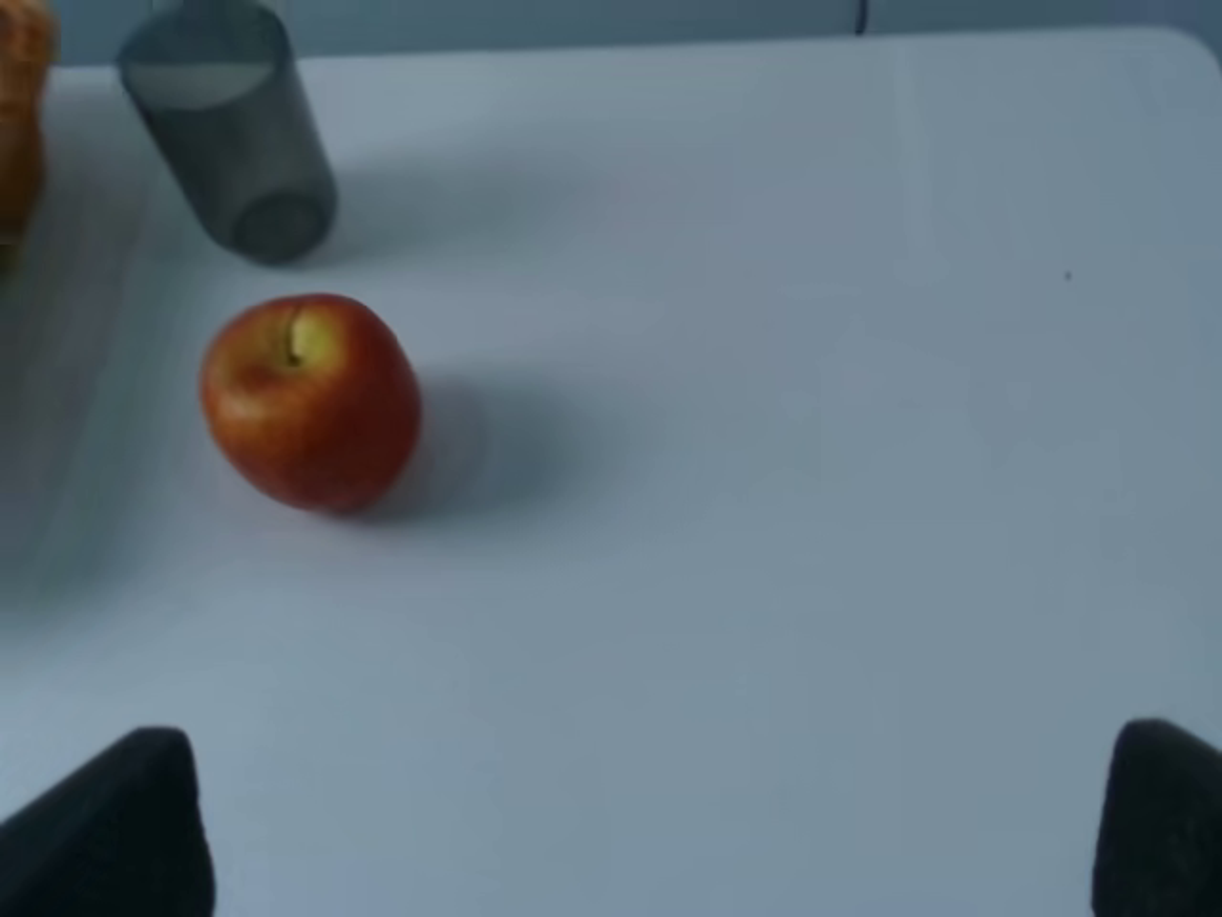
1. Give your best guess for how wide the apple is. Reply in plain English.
The breadth of the apple is about 0.077m.
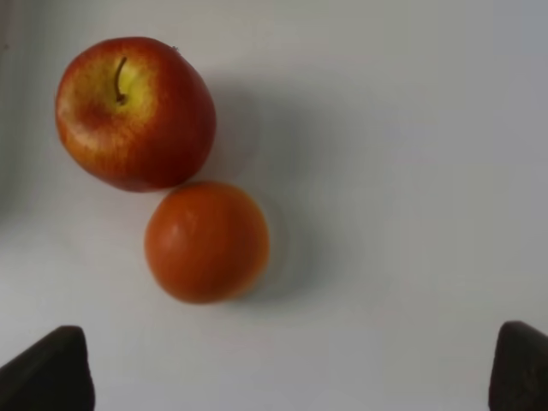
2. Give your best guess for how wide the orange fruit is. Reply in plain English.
The breadth of the orange fruit is about 0.063m.
